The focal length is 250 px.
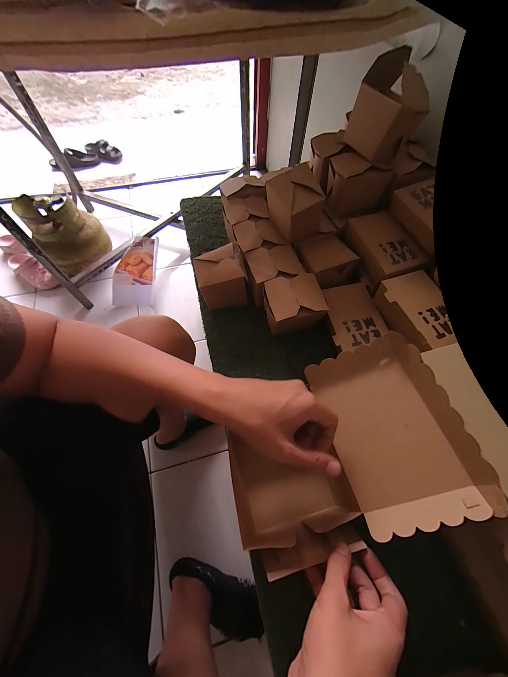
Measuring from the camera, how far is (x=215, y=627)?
1.956 ft

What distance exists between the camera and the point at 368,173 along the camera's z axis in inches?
17.62

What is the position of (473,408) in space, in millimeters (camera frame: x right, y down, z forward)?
(251, 80, 286)

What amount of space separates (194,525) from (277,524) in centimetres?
46.1

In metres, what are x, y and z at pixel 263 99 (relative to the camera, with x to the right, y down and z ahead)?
(0.045, -1.099, 1.145)

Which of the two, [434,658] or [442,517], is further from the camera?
[434,658]

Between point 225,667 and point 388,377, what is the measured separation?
763 mm

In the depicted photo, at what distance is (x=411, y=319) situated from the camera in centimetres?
39.1

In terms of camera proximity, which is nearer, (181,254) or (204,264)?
(204,264)

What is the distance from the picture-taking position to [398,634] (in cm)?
21.5

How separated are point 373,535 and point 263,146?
1720mm

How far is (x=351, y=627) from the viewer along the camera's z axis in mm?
209

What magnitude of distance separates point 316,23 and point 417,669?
93.3 cm

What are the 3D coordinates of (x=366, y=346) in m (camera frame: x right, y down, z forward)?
(0.153, 0.011, 0.340)

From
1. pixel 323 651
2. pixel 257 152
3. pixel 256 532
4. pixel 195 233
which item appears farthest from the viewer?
pixel 257 152

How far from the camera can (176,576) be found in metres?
0.59

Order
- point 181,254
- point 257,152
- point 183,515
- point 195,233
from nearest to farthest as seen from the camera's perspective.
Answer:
point 195,233
point 183,515
point 181,254
point 257,152

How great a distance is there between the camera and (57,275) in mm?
871

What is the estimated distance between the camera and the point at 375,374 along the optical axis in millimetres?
334

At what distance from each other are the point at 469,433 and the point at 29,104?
5.451ft

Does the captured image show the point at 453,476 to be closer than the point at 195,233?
Yes

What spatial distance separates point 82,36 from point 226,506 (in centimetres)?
101.5

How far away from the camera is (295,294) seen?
425mm
